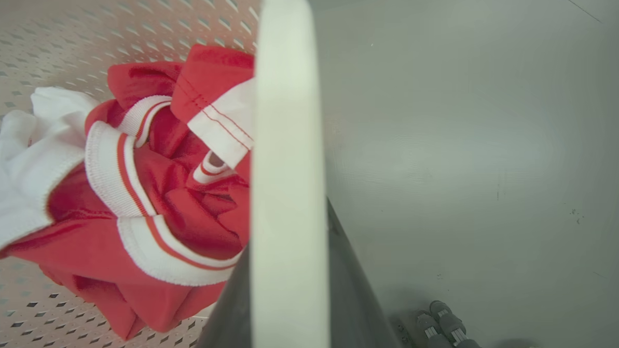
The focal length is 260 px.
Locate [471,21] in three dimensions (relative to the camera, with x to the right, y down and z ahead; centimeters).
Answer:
(17.3, -16.2, 28.1)

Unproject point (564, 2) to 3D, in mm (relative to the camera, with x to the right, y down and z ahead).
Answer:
(273, -185, 273)

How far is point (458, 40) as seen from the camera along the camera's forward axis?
0.922 ft

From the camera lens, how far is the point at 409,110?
0.28 meters

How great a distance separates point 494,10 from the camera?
27.9 centimetres

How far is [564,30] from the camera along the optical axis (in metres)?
0.28

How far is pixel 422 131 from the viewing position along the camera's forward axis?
0.927 ft

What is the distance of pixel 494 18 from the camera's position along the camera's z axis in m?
0.28

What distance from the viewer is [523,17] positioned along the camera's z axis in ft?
0.91

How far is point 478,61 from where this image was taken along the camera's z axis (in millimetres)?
281

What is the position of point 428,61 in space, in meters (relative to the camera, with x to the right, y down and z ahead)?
(0.128, -0.120, 0.283)

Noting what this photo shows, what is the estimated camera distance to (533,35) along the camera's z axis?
27.6cm
